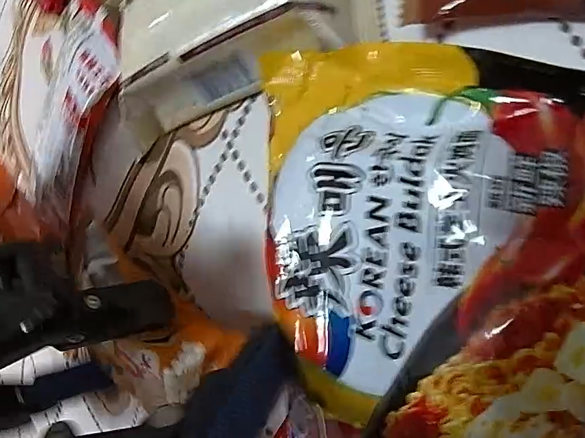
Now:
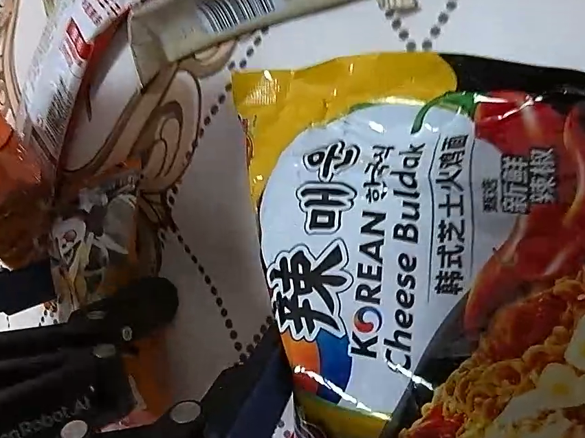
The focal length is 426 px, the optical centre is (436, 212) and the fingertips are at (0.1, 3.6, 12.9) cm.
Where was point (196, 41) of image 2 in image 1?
[188, 112]
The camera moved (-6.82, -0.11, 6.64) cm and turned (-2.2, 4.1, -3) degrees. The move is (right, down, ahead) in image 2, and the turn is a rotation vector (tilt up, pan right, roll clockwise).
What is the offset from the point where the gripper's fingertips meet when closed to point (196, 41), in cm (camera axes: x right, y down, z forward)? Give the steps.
Match in image 1: (188, 112)
Lens distortion: too large to triangulate
Depth by eye ≈ 18.0 cm
Right of the camera ≈ -12.4 cm
Down from the camera ≈ -8.8 cm
From the fingertips = (right, down, depth) - fingertips = (-12.4, -8.8, 18.0) - (0.1, 3.6, 12.9) = (-12.5, -12.4, 5.1) cm
If I closed now, would that point be between the fingertips? no
